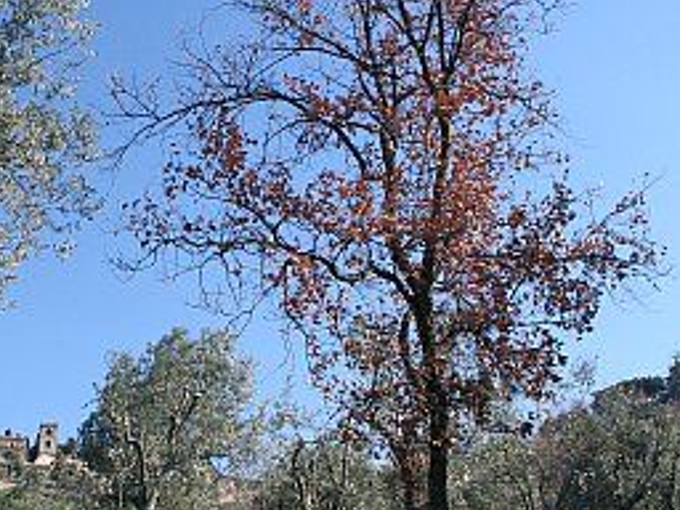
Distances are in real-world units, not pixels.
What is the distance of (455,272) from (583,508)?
62638 millimetres

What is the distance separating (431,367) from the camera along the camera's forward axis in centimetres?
1933

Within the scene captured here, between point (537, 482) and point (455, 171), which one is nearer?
point (455, 171)

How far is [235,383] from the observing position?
194 feet

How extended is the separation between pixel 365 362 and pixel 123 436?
38313mm

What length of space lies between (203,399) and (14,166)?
33815mm

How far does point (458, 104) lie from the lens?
66.3ft

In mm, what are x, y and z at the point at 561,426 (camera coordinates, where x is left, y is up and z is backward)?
(-14759, -11631, -81291)

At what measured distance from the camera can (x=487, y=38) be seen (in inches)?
826

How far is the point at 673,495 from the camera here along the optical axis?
3111 inches

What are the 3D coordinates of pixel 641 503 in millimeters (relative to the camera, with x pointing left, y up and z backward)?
(-19847, -16620, -80629)

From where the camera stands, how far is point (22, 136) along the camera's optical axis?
2572cm

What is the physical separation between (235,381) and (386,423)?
39.7 m

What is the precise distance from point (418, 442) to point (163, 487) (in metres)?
37.4

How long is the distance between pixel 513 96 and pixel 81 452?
158ft

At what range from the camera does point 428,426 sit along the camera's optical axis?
1935 centimetres

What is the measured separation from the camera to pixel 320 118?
2017 cm

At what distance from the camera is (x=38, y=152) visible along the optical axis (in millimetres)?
26002

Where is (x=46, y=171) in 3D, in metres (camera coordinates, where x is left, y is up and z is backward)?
(6.67, 1.92, -26.30)
